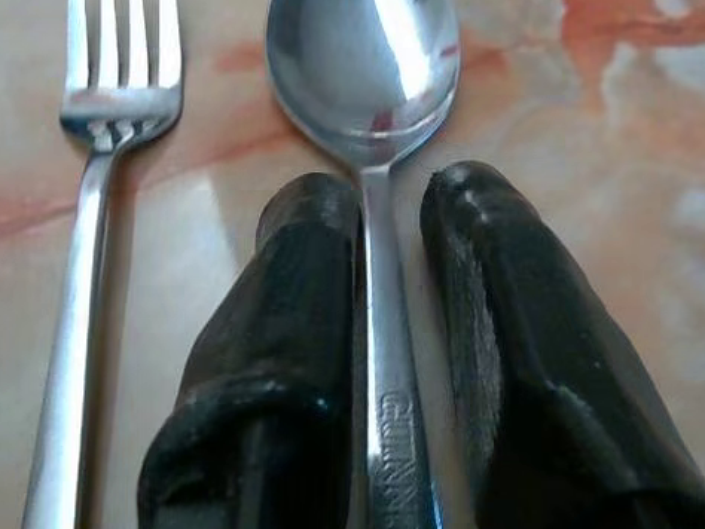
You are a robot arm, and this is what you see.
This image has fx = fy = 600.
Operator: How far into the scene is point (399, 109), counting from the camera?
Robot: I'd estimate 0.116 m.
Operator: Tell me the distance from the viewpoint to point (430, 415).
Robot: I'd estimate 0.087 m.
Operator: Point (234, 147) or point (390, 317), which one's closer?
Robot: Point (390, 317) sits closer.
